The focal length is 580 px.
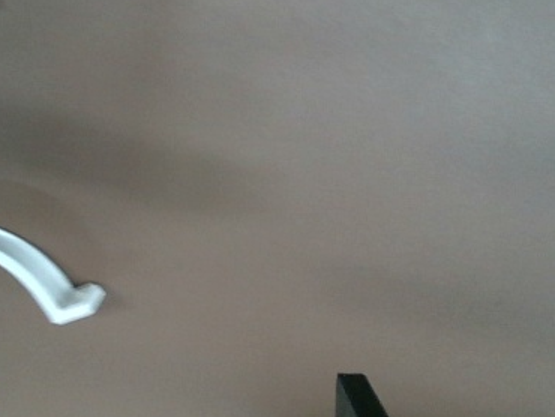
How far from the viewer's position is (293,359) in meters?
0.386

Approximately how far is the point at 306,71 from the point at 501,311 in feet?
0.640

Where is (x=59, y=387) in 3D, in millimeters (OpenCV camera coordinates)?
(-146, 120, 381)

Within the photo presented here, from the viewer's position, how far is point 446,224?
1.187ft

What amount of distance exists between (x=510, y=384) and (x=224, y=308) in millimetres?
193

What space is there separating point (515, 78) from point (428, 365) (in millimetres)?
186

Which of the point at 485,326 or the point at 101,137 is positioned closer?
the point at 101,137

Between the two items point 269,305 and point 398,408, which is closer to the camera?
point 269,305

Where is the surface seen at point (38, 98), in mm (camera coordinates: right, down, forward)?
(-137, -63, 315)

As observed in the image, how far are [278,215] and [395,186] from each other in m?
0.070

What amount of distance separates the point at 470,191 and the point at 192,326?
187 millimetres

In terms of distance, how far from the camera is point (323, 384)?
1.293 feet

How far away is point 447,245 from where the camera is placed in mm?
367

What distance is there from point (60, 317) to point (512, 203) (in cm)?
27.6

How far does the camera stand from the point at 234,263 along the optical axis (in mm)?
360

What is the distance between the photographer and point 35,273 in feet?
1.096

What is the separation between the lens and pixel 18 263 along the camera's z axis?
0.328 meters

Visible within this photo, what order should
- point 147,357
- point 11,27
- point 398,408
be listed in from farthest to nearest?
point 398,408
point 147,357
point 11,27

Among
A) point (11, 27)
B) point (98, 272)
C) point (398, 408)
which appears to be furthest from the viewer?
point (398, 408)

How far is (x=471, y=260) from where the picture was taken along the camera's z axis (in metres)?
0.371

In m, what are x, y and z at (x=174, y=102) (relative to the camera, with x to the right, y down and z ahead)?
(-0.058, -0.060, 0.323)

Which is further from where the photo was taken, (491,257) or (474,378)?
(474,378)

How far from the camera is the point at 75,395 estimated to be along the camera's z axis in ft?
1.258
